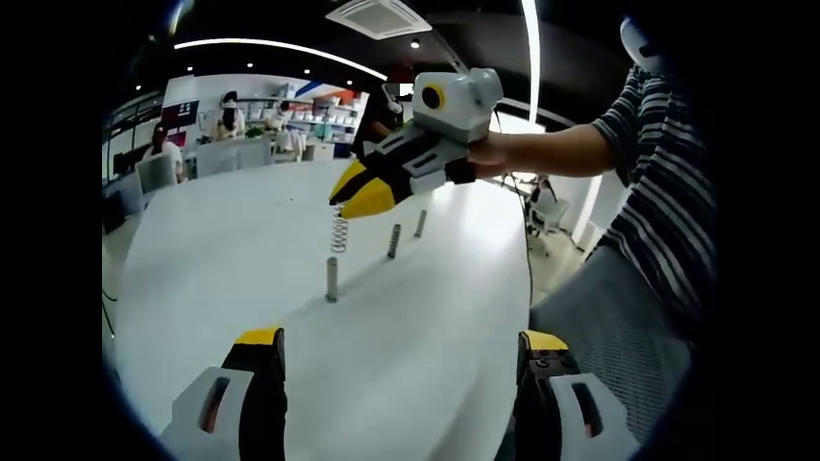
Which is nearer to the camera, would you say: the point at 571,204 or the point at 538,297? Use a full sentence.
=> From the camera's viewpoint, the closer of the point at 571,204 and the point at 538,297 is the point at 538,297.
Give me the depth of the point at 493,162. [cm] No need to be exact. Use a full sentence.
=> The point at 493,162 is at a depth of 21 cm.
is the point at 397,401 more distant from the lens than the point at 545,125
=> No.
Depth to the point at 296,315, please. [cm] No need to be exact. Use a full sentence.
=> In camera coordinates, the point at 296,315 has a depth of 19 cm.
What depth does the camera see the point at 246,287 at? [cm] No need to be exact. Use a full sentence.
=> The z-distance from the camera to the point at 246,287 is 20 cm.
